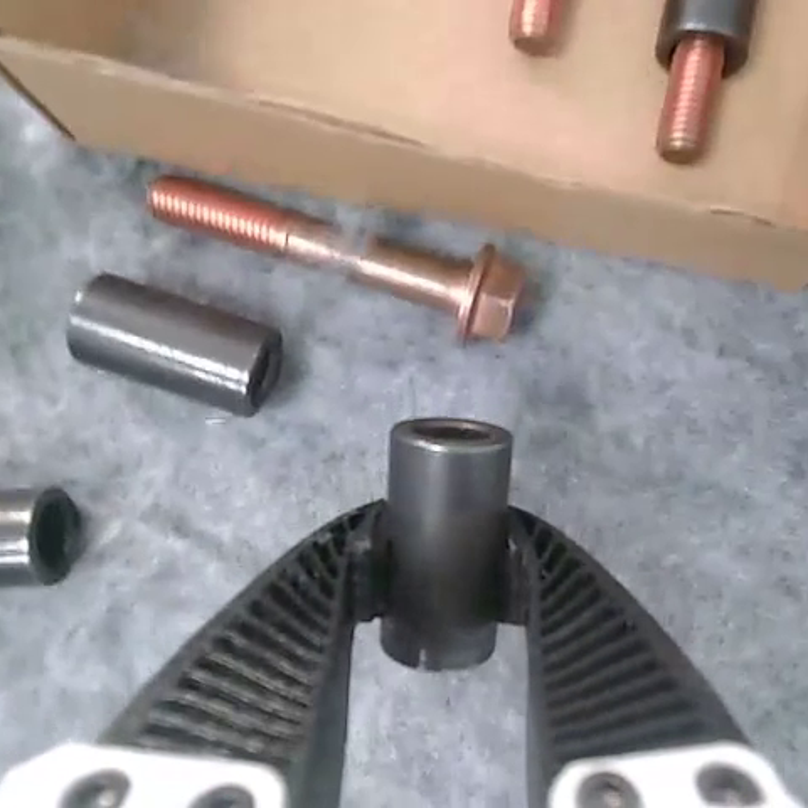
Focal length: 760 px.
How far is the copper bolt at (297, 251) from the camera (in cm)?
15.0
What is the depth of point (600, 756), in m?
0.081
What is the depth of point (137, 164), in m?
0.154
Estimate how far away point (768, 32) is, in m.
0.169
